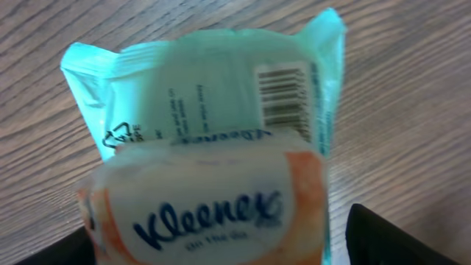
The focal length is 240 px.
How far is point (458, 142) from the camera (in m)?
0.20
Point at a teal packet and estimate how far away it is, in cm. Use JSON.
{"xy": [221, 80], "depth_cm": 6.7}
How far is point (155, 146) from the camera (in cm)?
6.6
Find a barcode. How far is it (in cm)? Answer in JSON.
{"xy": [283, 80], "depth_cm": 6.8}
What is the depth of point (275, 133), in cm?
6.7
